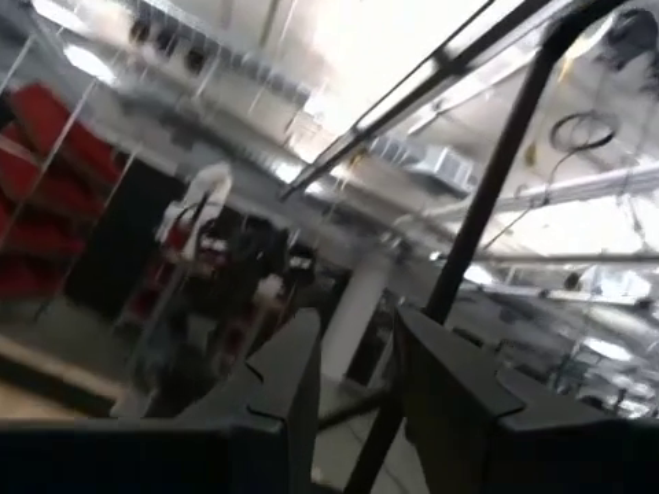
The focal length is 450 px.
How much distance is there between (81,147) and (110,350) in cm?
174.6

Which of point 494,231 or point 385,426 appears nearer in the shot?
point 385,426

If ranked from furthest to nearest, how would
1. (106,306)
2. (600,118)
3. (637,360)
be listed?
(637,360) > (106,306) > (600,118)

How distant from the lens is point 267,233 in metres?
0.630

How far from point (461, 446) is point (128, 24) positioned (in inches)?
213.54

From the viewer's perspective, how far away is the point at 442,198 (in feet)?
16.465

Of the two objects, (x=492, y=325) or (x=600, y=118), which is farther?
(x=492, y=325)

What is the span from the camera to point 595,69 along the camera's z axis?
2.642m

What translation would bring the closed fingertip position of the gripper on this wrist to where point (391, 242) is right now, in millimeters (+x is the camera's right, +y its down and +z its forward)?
(767, -78, 5450)

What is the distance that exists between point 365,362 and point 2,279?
371.1 centimetres

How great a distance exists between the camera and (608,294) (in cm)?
441.9

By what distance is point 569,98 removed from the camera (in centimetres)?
290.0

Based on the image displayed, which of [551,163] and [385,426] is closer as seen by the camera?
[385,426]

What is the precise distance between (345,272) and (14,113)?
11.915 ft

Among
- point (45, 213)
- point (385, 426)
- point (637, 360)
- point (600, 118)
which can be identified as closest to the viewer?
point (385, 426)

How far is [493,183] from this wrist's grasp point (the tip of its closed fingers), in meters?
0.823

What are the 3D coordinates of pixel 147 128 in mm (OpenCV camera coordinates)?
(-2039, -1330, 4929)

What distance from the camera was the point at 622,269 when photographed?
414.9 cm

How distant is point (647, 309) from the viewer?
13.840 feet

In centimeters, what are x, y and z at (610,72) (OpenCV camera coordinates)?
(163.4, -101.9, 261.0)

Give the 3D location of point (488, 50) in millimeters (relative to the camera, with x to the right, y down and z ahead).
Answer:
(736, -915, 2078)

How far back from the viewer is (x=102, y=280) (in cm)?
436.1

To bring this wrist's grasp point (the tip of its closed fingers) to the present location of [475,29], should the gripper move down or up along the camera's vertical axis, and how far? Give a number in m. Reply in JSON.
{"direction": "up", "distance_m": 1.022}

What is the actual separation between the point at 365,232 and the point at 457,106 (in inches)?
84.14

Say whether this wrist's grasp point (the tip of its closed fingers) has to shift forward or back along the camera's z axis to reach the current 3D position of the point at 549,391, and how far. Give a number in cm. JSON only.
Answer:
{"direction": "back", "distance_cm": 4.2}

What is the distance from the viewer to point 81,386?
2.462 feet

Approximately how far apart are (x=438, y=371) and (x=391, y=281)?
17.885 feet
